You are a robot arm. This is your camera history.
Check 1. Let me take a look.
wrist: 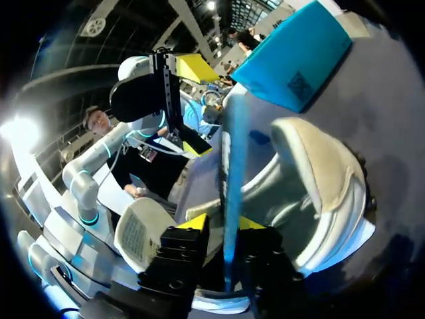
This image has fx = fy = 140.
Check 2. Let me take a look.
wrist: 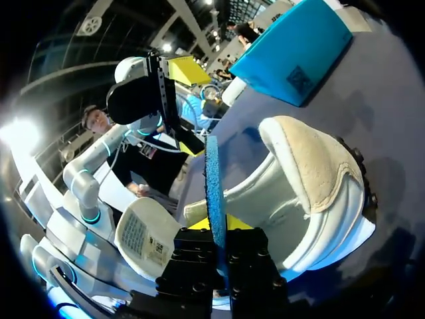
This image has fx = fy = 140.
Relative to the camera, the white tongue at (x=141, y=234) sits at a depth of nine centimetres.
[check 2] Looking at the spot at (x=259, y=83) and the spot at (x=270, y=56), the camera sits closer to the spot at (x=270, y=56).
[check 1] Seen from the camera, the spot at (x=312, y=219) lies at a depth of twelve centimetres.
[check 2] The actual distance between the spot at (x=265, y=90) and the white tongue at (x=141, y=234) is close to forty-one centimetres.
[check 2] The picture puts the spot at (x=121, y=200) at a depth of two hundred thirty-nine centimetres.
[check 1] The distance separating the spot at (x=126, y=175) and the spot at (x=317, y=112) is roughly one hundred six centimetres.
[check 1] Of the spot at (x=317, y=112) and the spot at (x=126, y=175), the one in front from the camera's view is the spot at (x=317, y=112).
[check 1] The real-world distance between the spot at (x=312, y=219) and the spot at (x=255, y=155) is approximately twenty-one centimetres.
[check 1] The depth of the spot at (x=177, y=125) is nineteen centimetres.
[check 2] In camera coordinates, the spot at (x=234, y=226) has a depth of ten centimetres.
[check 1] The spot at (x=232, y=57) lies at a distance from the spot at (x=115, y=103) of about seven hundred thirty-six centimetres.
